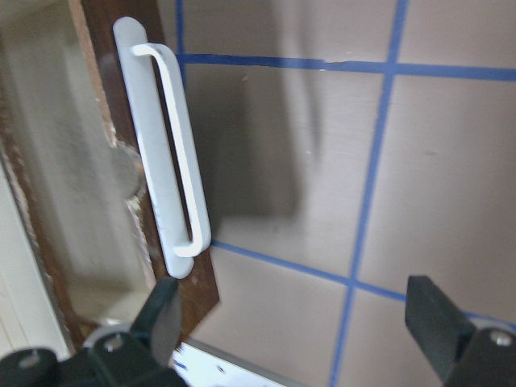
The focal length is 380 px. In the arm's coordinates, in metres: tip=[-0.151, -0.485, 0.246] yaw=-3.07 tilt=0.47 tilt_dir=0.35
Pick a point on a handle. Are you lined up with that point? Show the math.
Handle: pixel (137, 52)
Going straight down, the gripper lands at: (393, 156)
Gap right in the image ≈ -0.157 m
Gap up in the image ≈ 0.097 m
Image right, in the arm's axes = (cos(yaw), sin(yaw)) = (cos(-3.07), sin(-3.07)) = (-0.997, -0.072)
Image up, in the arm's axes = (-sin(yaw), cos(yaw)) = (0.072, -0.997)
Move = gap right × image right + gap up × image up = -0.157 × (-0.997, -0.072) + 0.097 × (0.072, -0.997) = (0.164, -0.085) m
Target = tip + move = (-0.151, -0.485) + (0.164, -0.085) = (0.013, -0.570) m
Distance to move = √(0.164² + (-0.085)²) = 0.185 m
Lined up (within 0.02 m)? 0.185 ≥ 0.02, so no
